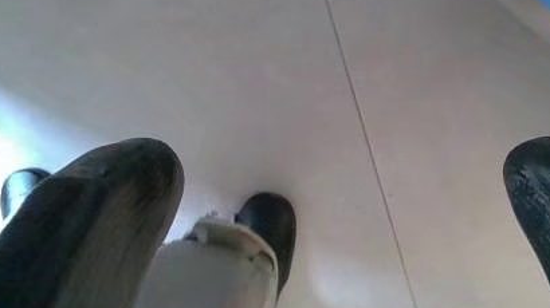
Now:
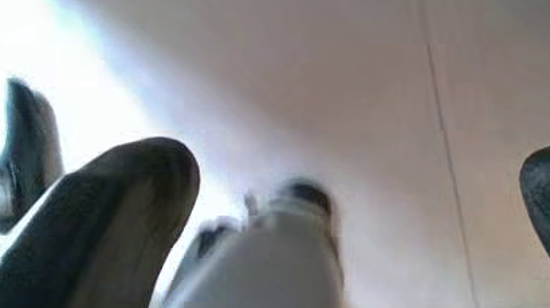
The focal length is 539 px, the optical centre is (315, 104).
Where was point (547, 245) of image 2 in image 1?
on the gripper
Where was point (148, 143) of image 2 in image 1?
on the gripper
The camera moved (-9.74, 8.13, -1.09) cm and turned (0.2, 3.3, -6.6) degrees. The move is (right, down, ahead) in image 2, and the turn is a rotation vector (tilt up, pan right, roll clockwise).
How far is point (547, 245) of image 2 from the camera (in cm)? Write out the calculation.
Same point in image 1: it moves with the camera, so can't triangulate
Depth by eye ≈ 9.4 cm
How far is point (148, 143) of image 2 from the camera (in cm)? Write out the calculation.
Same point in image 1: it moves with the camera, so can't triangulate
Depth by eye ≈ 9.4 cm
